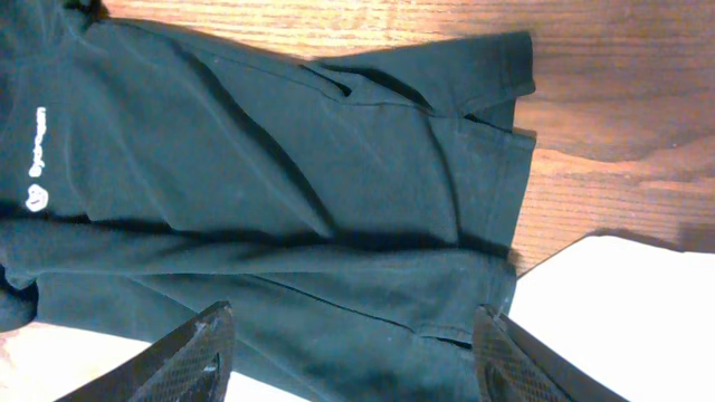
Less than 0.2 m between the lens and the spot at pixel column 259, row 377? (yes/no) No.
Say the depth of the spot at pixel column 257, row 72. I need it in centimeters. ~27.4 cm.
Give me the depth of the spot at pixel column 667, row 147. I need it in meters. ~0.214 m.
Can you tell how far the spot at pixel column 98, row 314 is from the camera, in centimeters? ~31.9 cm.
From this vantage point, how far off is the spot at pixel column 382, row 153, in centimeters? ~25.5 cm.
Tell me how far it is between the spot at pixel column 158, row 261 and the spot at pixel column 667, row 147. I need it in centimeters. ~37.1 cm.
